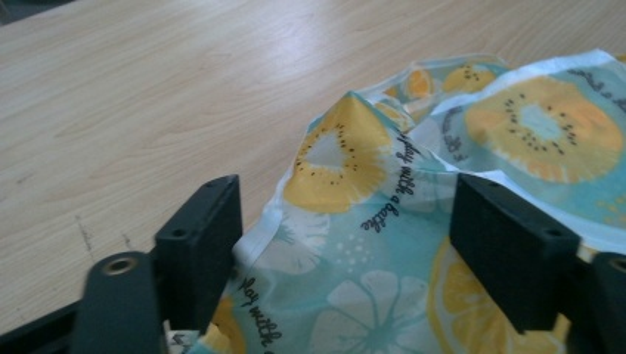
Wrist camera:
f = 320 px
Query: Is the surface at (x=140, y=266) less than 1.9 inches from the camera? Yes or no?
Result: no
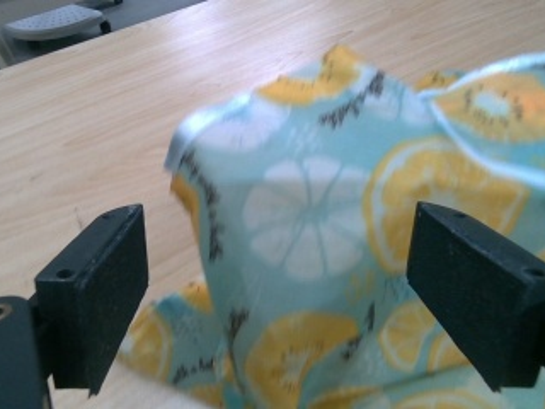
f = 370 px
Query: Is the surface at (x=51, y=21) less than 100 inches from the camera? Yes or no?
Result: yes
